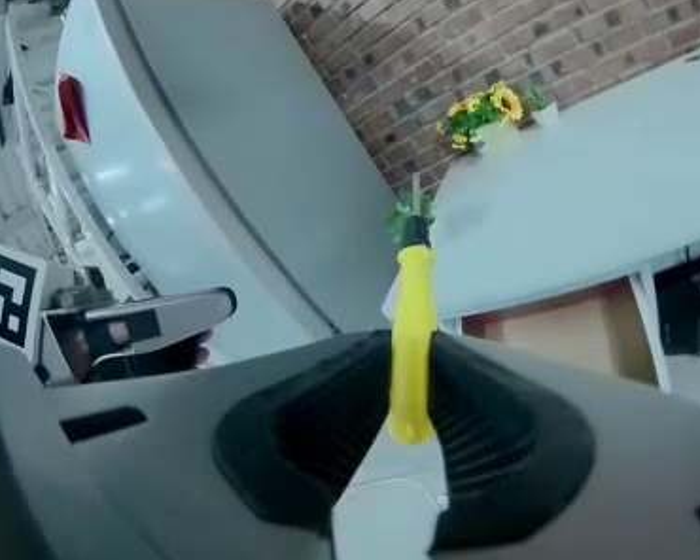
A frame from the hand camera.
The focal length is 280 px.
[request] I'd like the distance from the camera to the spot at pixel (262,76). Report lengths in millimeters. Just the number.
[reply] 549
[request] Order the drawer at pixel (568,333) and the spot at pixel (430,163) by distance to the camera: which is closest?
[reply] drawer at pixel (568,333)
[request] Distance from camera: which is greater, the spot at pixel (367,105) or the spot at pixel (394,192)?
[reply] spot at pixel (394,192)
